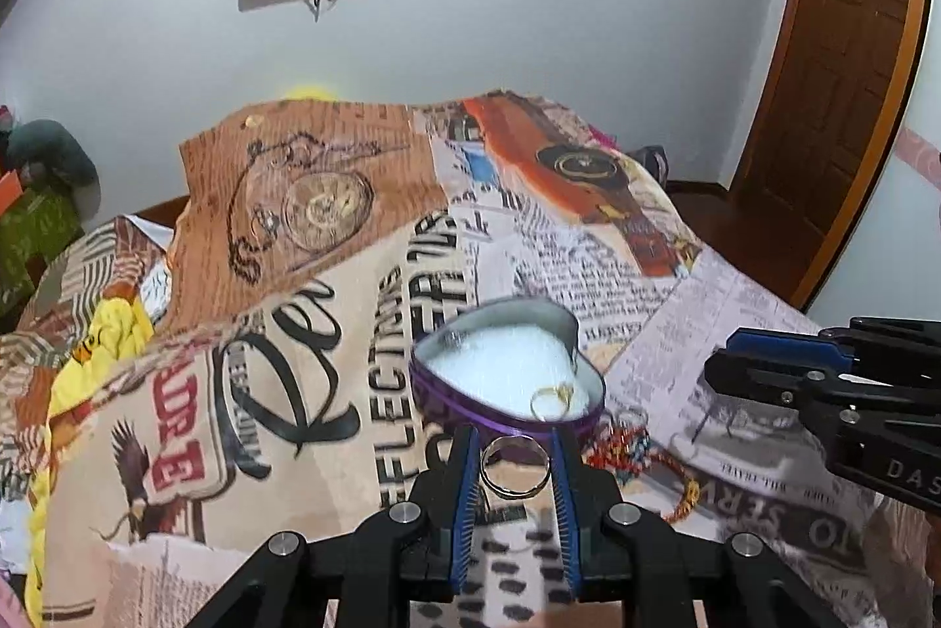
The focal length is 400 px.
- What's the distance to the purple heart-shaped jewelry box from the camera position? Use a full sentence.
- In camera coordinates, the purple heart-shaped jewelry box has a depth of 19.6cm.
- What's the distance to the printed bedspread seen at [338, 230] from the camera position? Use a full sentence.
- Looking through the camera, the printed bedspread is about 46.6cm away.
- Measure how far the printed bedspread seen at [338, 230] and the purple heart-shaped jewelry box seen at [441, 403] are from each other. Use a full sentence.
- Measured in 3D, the distance from the printed bedspread seen at [338, 230] to the purple heart-shaped jewelry box seen at [441, 403] is 36.9cm.
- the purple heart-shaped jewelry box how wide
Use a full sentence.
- The physical width of the purple heart-shaped jewelry box comes out to 9.8cm.
